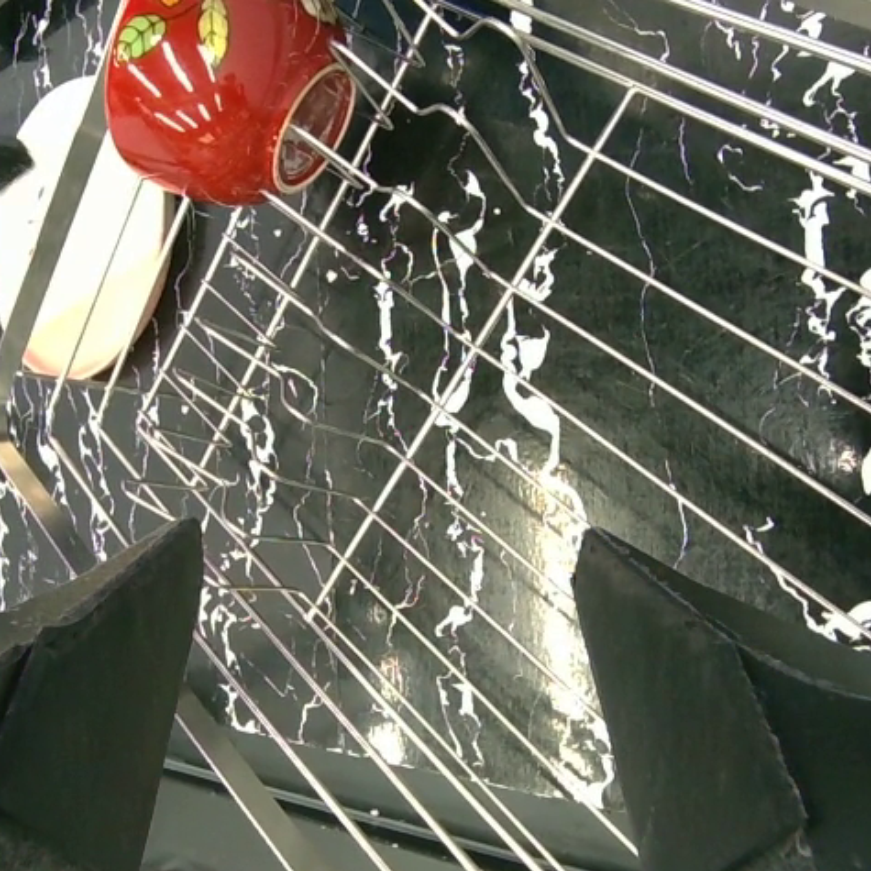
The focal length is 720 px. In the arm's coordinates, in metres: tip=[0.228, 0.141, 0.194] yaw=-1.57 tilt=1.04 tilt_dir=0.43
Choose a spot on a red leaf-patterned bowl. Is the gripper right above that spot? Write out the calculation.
Red leaf-patterned bowl: at (213, 81)
Where the gripper would land: (640, 505)
Offset right in the image ~ -0.117 m
Offset up in the image ~ 0.162 m
Image right, in the arm's axes = (cos(yaw), sin(yaw)) = (cos(-1.57), sin(-1.57)) = (0.001, -1.000)
Image up, in the arm's axes = (-sin(yaw), cos(yaw)) = (1.000, 0.001)
Move = offset right * image right + offset up * image up = -0.117 * (0.001, -1.000) + 0.162 * (1.000, 0.001) = (0.162, 0.117) m
New position = tip + move = (0.228, 0.141) + (0.162, 0.117) = (0.390, 0.258) m
Distance to move = sqrt(0.162**2 + 0.117**2) = 0.200 m
Lined up (within 0.02 m)? 0.200 >= 0.02, so no
